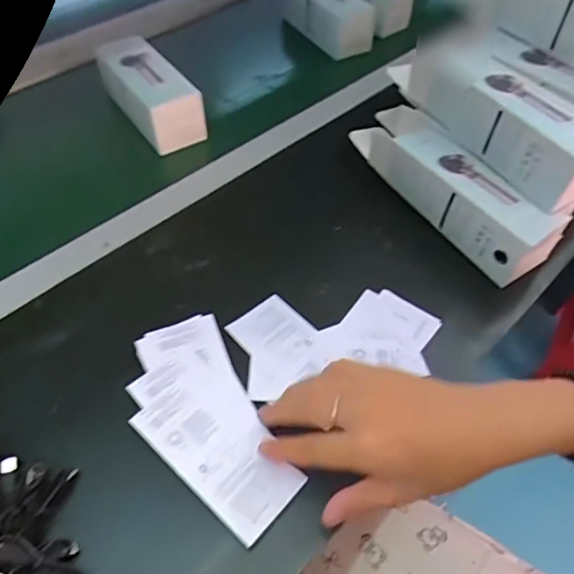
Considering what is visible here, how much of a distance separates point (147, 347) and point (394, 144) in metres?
0.286

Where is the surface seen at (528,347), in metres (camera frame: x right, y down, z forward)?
(0.553, 0.137, 1.150)

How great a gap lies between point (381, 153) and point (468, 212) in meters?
0.105

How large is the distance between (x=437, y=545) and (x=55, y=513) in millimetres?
314

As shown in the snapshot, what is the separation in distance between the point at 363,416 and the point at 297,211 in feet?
0.816

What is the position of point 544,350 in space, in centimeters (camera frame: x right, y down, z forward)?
(58.8, 14.5, 114.7)

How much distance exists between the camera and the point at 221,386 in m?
0.374

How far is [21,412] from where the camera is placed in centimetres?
37.4

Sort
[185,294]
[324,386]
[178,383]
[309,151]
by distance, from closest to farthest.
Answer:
1. [324,386]
2. [178,383]
3. [185,294]
4. [309,151]

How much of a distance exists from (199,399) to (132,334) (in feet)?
0.294

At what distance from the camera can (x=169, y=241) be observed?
1.538 feet

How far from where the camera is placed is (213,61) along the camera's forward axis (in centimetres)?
99.3

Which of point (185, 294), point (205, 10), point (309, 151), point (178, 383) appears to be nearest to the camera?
point (178, 383)

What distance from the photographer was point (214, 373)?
0.381 meters

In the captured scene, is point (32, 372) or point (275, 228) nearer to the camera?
point (32, 372)

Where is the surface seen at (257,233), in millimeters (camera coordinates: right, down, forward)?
(-29, -54, 502)

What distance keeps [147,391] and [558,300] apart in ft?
3.259

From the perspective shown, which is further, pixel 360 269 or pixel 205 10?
pixel 205 10

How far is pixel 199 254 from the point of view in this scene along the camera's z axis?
47.0 cm

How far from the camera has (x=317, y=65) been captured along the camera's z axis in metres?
0.756

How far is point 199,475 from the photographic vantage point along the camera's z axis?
1.101ft

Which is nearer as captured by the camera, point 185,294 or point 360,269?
point 185,294

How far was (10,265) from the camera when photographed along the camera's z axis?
592 mm
